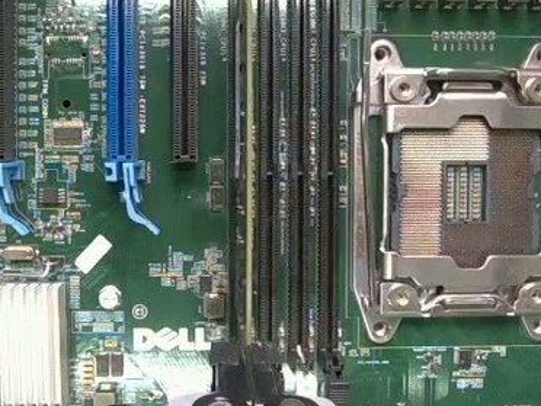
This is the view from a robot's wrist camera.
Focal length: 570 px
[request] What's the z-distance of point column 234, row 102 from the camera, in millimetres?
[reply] 190
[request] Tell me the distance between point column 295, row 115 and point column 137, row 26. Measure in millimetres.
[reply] 61
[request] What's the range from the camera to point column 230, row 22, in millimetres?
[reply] 190
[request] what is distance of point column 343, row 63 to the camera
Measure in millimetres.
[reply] 197
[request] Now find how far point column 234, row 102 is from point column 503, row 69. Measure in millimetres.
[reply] 94
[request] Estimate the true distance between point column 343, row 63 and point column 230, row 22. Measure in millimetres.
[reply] 41
